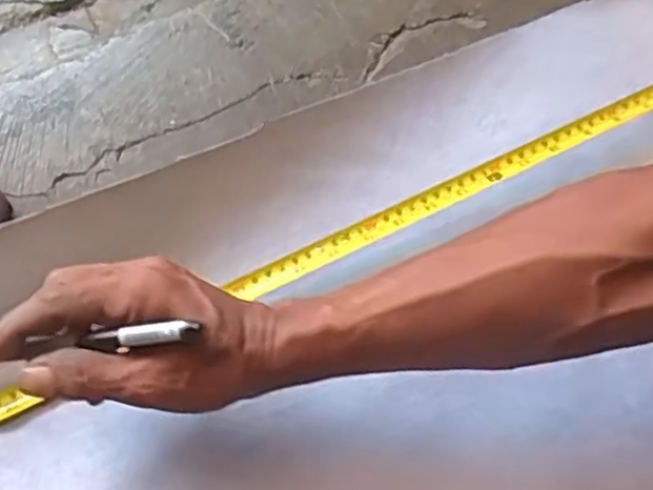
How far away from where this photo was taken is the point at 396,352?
0.390 meters

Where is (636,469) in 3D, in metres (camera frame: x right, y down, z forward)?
(0.189, 0.136, 0.482)

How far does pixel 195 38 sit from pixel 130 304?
0.979 ft

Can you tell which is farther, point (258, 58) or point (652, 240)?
point (258, 58)

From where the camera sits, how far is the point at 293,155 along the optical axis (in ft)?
1.698

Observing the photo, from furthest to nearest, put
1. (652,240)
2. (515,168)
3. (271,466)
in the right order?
(515,168) → (271,466) → (652,240)

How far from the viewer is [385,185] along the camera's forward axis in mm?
547

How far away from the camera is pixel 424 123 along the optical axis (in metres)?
0.553

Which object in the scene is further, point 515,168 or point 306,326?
point 515,168

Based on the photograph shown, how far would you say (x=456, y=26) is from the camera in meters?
0.600

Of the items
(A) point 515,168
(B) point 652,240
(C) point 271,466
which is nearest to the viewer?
(B) point 652,240

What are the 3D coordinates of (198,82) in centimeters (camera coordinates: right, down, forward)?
(-10.1, -12.8, 56.2)

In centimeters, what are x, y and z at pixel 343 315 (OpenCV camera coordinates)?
(0.8, 3.6, 38.0)

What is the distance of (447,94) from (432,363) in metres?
0.243

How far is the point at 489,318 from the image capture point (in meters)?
0.372

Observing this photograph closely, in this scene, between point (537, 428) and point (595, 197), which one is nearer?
point (595, 197)

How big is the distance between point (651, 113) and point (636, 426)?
220mm

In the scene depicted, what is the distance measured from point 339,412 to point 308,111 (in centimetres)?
20.6

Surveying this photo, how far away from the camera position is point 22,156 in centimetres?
52.5

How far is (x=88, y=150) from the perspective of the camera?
0.531 meters

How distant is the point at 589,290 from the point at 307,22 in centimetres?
34.1

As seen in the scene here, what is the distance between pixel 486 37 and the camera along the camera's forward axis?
59.7 cm

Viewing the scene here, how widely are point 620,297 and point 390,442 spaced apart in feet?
0.593
